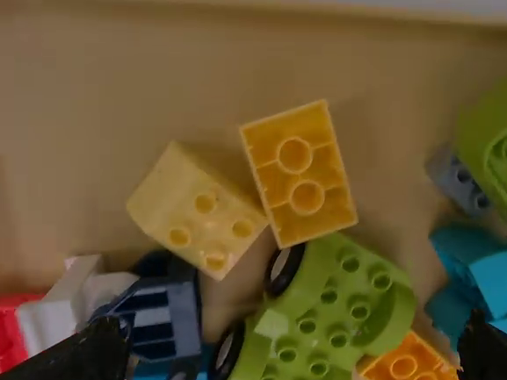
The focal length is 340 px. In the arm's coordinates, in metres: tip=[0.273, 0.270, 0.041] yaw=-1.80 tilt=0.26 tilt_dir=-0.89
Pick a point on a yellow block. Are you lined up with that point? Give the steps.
Yellow block: pixel (198, 211)
Going straight down, the gripper lands at: (268, 255)
Error right in the image ≈ -0.028 m
Error up in the image ≈ 0.026 m
Image right, in the arm's axes = (cos(yaw), sin(yaw)) = (cos(-1.80), sin(-1.80)) = (-0.227, -0.974)
Image up, in the arm's axes = (-sin(yaw), cos(yaw)) = (0.974, -0.227)
Move = error right * image right + error up * image up = -0.028 * (-0.227, -0.974) + 0.026 * (0.974, -0.227) = (0.032, 0.021) m
Target = tip + move = (0.273, 0.270) + (0.032, 0.021) = (0.305, 0.291) m
Distance to move = sqrt(0.032^2 + 0.021^2) = 0.038 m
Lined up (within 0.02 m)? 0.038 >= 0.02, so no
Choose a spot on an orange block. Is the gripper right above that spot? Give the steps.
Orange block: pixel (299, 171)
Going straight down, the gripper lands at: (268, 255)
Error right in the image ≈ 0.010 m
Error up in the image ≈ 0.040 m
Image right, in the arm's axes = (cos(yaw), sin(yaw)) = (cos(-1.80), sin(-1.80)) = (-0.227, -0.974)
Image up, in the arm's axes = (-sin(yaw), cos(yaw)) = (0.974, -0.227)
Move = error right * image right + error up * image up = 0.010 * (-0.227, -0.974) + 0.040 * (0.974, -0.227) = (0.037, -0.019) m
Target = tip + move = (0.273, 0.270) + (0.037, -0.019) = (0.310, 0.251) m
Distance to move = sqrt(0.037^2 + (-0.019)^2) = 0.042 m
Lined up (within 0.02 m)? 0.042 >= 0.02, so no
